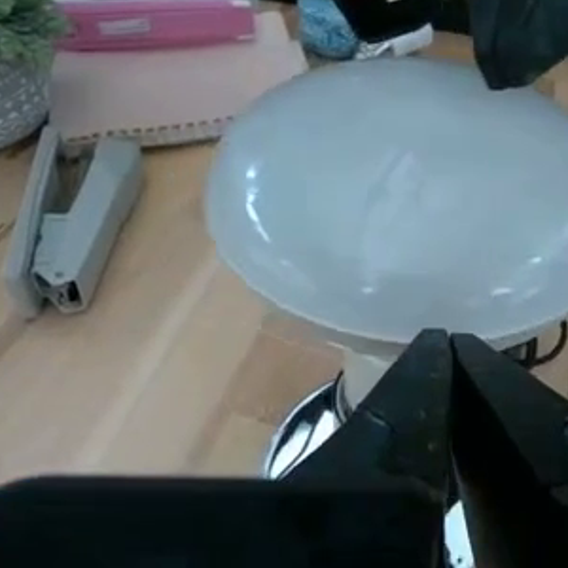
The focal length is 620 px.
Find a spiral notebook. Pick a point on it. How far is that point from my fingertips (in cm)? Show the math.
Where the fingertips would meet: at (429, 361), depth ≈ 11.0 cm
Spiral notebook: at (163, 97), depth ≈ 42.8 cm
Ahead = object depth - fingertip depth = 42.8 - 11.0 = 31.8 cm
Right of the fingertips ≈ -15.6 cm
Down from the fingertips ≈ -12.9 cm
Total distance = √(ahead² + right² + down²) = √(31.8² + (-15.6)² + (-12.9)²) = 37.7 cm
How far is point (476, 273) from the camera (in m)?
0.12
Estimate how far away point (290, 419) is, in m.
0.28
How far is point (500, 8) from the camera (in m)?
0.14
